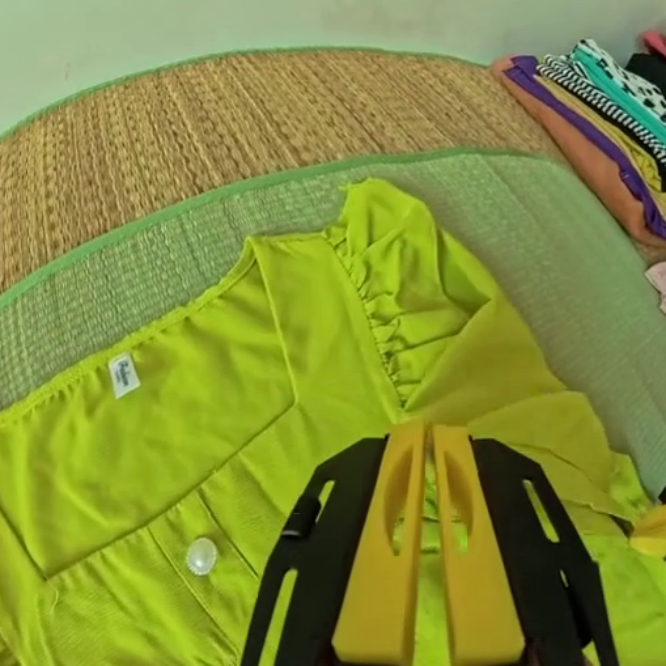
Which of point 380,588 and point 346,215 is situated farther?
point 346,215

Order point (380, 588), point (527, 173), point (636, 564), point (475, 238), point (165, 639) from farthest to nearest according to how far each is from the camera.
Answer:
1. point (527, 173)
2. point (475, 238)
3. point (636, 564)
4. point (165, 639)
5. point (380, 588)

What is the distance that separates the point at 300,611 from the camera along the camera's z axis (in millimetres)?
59

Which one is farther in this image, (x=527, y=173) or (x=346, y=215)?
(x=527, y=173)

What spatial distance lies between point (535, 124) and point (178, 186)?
552 millimetres

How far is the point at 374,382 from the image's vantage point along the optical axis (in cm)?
24.8

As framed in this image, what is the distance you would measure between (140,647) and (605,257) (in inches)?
23.56

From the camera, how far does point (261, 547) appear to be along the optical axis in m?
0.190

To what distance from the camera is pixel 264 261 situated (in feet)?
0.917

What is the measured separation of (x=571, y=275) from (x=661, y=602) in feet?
1.199

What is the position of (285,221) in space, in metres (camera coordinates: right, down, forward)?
(-0.041, -0.093, 0.313)

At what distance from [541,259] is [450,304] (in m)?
0.157

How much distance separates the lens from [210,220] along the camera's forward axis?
0.988ft

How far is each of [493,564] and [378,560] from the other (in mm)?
25

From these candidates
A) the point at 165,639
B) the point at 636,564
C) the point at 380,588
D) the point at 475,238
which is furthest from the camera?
the point at 475,238

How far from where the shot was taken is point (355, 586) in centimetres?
6.2

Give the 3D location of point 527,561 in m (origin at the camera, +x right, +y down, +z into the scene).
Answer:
(0.040, 0.047, 0.059)

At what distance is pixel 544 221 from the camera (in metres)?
0.392

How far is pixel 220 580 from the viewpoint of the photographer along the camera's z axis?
0.581 feet

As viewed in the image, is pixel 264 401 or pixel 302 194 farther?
pixel 302 194

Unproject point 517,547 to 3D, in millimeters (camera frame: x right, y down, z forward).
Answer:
(39, 46, 63)

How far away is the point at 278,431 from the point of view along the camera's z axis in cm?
22.6

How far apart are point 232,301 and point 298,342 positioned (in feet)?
0.186
